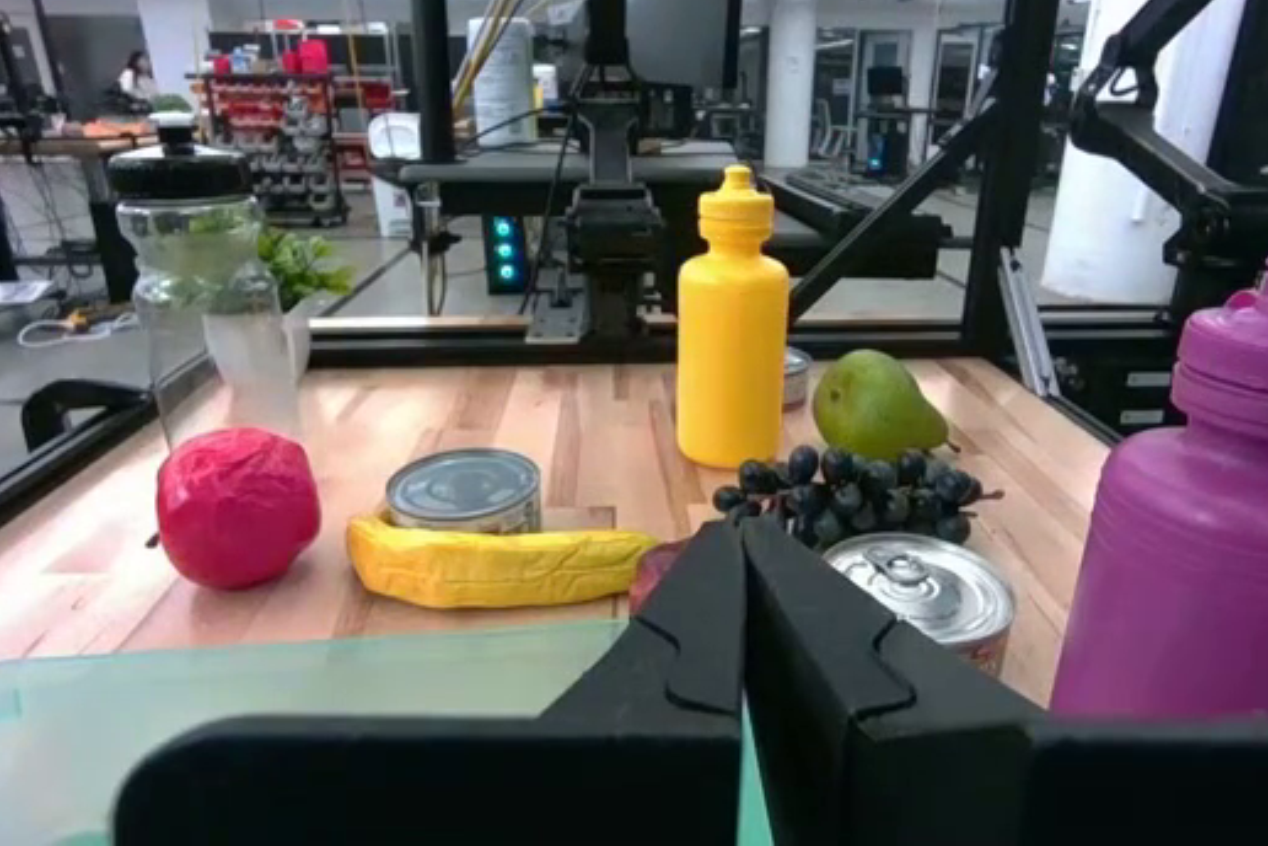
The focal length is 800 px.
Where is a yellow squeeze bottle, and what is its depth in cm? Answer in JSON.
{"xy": [735, 279], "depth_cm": 49.3}
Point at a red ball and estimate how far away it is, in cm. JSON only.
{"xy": [237, 488], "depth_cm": 38.0}
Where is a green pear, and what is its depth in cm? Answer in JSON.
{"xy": [876, 416], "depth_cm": 52.5}
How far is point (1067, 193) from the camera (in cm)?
367.9
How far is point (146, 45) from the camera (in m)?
4.24
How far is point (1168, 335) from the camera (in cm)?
78.1
